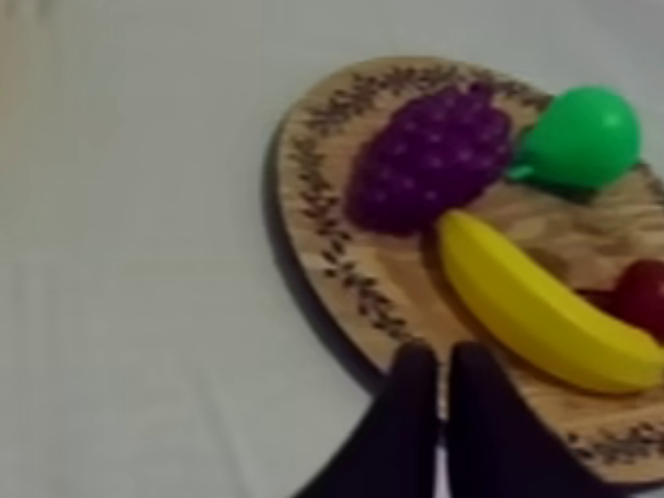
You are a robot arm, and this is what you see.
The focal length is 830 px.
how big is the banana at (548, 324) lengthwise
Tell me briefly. 12.9cm or so.
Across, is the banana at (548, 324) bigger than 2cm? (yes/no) yes
